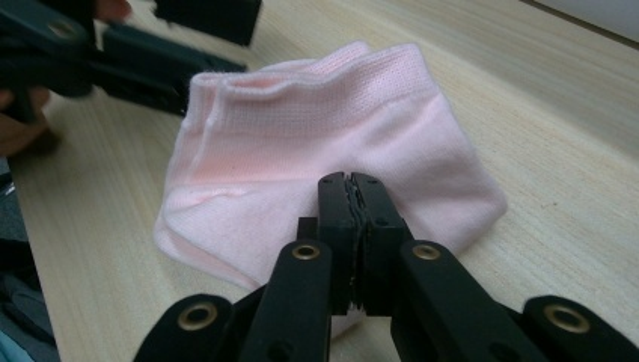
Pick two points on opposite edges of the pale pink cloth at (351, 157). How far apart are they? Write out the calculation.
Actual span ≈ 8.5 cm
Edge pixels: (167, 191), (465, 136)
Span in pixels = sqrt((465 - 167)^2 + (191 - 136)^2) = 303 px
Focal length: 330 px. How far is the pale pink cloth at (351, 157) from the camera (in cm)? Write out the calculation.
Distance = focal length * actual span / span in pixels = 330 * 8.5 / 303 = 9.3 cm
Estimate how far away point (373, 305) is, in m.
0.07
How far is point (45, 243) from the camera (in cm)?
14.4
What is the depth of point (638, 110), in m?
0.11
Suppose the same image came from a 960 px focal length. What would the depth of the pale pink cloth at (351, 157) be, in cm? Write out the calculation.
Distance = focal length * actual span / span in pixels = 960 * 8.5 / 303 = 26.9 cm
